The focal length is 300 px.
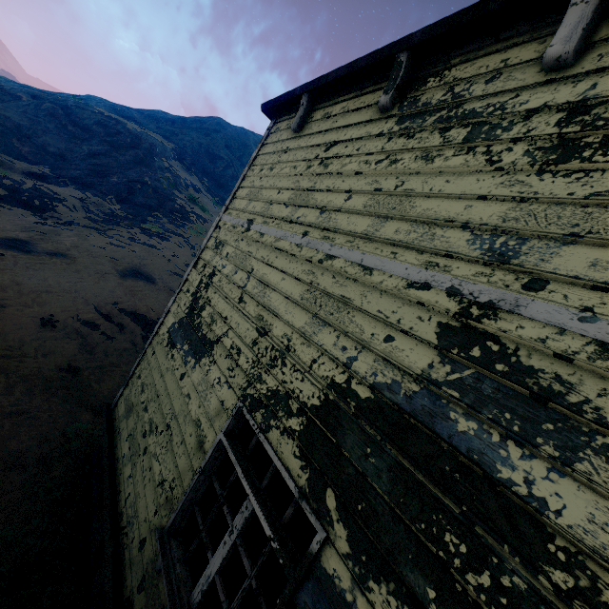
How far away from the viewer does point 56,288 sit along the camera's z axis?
381 inches

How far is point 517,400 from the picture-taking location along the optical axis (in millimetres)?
1437

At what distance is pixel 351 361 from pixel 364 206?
1.43m

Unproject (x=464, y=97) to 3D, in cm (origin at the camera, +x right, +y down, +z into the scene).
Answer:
(127, -163, 240)

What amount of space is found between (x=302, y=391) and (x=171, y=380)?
2.59 metres

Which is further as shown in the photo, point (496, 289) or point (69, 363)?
point (69, 363)

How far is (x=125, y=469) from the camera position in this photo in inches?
163

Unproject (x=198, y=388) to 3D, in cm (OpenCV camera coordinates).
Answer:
(-125, 99, 358)

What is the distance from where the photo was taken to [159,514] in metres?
3.16

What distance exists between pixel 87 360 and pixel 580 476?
10.1 meters

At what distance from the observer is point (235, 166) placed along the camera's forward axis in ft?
129

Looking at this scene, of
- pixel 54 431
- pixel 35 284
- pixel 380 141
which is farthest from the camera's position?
pixel 35 284

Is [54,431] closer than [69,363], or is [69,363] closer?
[54,431]

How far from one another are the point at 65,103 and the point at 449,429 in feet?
123

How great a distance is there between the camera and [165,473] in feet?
11.1

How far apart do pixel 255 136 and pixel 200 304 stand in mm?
50337

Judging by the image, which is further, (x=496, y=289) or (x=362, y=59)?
(x=362, y=59)

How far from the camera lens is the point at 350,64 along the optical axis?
3535 millimetres

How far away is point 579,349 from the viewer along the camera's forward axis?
1341 mm

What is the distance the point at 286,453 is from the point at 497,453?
1.41 meters

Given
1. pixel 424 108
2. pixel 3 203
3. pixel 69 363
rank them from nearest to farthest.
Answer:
1. pixel 424 108
2. pixel 69 363
3. pixel 3 203

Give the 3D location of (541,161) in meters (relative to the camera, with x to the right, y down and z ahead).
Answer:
(1.39, -0.84, 1.78)

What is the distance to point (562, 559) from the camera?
1.15 m
